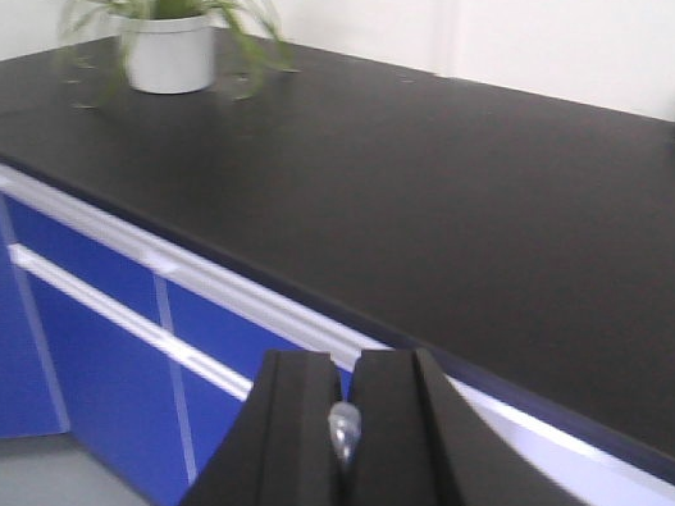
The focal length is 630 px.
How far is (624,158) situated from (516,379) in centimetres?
51.7

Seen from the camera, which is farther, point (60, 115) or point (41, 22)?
point (41, 22)

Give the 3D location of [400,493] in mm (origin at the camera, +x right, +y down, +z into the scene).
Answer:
(8, 31, 82)

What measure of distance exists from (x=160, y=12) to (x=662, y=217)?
802 mm

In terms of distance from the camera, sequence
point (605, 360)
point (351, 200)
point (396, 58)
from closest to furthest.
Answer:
point (605, 360), point (351, 200), point (396, 58)

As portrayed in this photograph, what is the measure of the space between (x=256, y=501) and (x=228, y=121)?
0.951 m

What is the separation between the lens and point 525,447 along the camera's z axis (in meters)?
0.500

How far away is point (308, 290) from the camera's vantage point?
59.9cm

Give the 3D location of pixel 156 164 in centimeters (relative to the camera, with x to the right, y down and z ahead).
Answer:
(-24.1, -11.8, 84.3)

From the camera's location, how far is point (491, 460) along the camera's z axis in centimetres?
8.3

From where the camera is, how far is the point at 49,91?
1.101 m

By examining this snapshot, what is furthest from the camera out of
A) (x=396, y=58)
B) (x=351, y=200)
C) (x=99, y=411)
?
(x=396, y=58)

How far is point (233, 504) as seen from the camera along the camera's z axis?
0.077 meters

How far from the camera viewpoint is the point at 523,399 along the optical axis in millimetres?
485

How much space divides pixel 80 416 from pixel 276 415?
1275mm

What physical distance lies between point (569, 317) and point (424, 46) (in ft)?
2.625

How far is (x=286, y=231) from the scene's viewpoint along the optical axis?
0.694 meters

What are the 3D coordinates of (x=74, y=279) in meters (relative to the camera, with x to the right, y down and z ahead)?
(-0.406, 0.042, 0.990)

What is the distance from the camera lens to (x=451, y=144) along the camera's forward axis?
911mm

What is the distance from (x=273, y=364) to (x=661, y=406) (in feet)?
1.480

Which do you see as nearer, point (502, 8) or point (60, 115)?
point (60, 115)

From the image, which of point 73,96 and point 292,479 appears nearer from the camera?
point 292,479

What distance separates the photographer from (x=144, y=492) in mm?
1209
